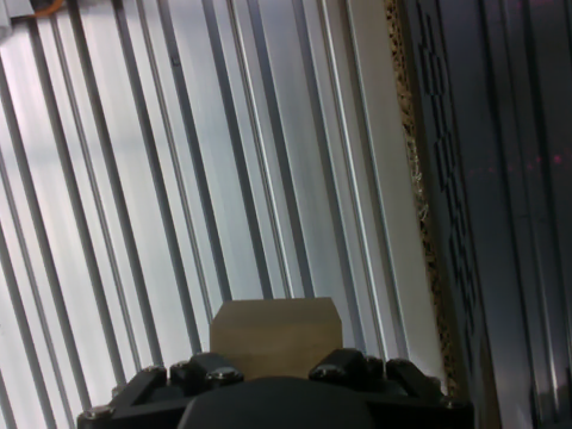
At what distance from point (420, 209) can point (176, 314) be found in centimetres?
33.8

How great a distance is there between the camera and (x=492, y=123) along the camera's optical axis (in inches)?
19.63

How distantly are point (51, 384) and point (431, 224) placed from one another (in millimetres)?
445

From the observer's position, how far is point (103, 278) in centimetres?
52.2

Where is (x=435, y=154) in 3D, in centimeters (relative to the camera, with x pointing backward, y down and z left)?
(-32.2, -3.6, -9.0)

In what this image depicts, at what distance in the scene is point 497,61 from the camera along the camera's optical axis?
49.1 cm

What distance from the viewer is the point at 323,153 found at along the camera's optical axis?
504 millimetres

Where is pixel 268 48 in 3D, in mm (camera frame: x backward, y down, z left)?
(-490, -151, 16)

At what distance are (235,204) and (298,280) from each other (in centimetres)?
9.6

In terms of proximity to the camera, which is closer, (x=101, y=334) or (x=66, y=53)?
(x=66, y=53)

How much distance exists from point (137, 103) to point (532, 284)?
1.351 feet

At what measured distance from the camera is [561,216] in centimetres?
51.2

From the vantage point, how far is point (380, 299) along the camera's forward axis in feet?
1.723

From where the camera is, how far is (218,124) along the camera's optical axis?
500 millimetres

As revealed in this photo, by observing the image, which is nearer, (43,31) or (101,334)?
(43,31)

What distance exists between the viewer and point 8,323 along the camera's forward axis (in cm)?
52.8

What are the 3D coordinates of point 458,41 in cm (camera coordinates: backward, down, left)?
(-48.8, -15.7, -15.6)

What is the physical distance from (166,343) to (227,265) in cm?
10.0

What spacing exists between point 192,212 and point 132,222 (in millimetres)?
58

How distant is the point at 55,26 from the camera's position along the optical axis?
48.6 cm
